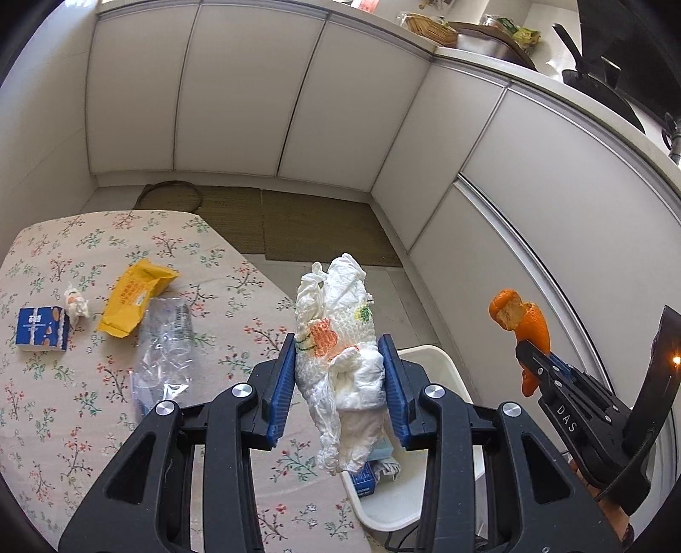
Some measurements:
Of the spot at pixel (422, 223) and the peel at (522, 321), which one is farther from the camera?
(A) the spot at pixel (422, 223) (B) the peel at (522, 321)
A
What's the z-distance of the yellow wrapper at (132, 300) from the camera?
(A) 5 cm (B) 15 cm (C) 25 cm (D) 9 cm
C
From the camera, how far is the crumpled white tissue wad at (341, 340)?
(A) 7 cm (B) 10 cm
B
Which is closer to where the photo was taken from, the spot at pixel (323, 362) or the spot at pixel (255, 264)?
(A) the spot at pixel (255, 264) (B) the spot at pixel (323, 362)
B
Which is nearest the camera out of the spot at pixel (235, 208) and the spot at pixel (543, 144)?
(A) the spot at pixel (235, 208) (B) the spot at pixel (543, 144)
B
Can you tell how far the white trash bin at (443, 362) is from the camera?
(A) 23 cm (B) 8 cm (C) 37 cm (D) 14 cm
C
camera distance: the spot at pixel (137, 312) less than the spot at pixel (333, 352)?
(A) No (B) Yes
A
